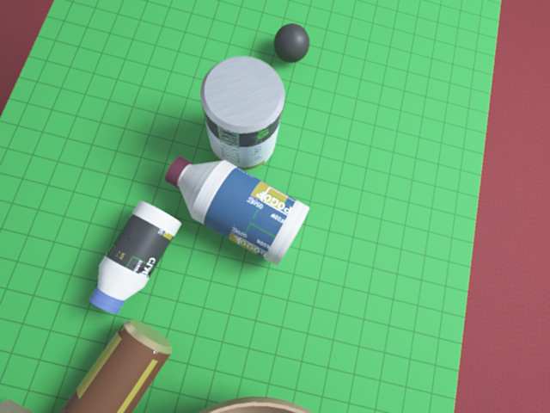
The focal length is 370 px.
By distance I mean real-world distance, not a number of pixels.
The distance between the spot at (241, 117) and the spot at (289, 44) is 6 inches.
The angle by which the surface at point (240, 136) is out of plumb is 1°.
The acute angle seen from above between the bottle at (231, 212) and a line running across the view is 29°.
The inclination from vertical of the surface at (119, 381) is 79°.
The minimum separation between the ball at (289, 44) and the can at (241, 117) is 3 inches.
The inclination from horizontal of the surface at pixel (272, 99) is 0°.
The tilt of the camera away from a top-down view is 13°.
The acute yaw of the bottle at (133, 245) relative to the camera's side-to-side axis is 63°.
